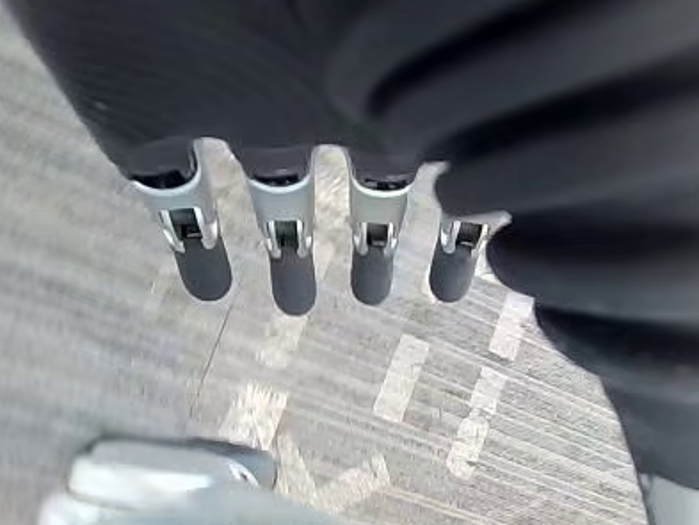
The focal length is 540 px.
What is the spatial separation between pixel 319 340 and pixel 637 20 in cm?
65.2

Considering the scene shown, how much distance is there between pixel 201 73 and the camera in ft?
0.273

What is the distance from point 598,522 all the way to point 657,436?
808 mm

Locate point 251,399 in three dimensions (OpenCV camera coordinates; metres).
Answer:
(-0.118, 0.167, 0.656)

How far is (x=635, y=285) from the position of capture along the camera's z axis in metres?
0.059

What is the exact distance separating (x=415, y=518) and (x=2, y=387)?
49.9cm

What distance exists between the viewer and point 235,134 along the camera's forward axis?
0.316 ft

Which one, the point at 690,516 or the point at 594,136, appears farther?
the point at 690,516

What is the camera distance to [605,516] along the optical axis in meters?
0.720

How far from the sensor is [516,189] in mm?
64

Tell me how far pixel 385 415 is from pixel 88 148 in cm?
47.1

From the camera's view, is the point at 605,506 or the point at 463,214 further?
the point at 605,506

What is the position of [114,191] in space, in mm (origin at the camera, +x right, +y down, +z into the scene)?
(-268, -78, 681)

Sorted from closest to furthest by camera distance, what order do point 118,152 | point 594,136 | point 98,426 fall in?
point 594,136
point 118,152
point 98,426

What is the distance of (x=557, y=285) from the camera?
67 mm

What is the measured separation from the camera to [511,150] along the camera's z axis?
63 mm

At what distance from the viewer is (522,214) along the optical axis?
0.068 m

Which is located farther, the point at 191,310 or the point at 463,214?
the point at 191,310

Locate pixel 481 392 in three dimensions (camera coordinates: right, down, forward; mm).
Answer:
(183, 180, 719)

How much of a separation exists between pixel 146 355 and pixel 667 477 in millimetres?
645

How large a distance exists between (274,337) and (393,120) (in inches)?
24.51

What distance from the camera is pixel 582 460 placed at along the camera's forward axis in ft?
2.398

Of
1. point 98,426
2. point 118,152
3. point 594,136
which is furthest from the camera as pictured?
point 98,426
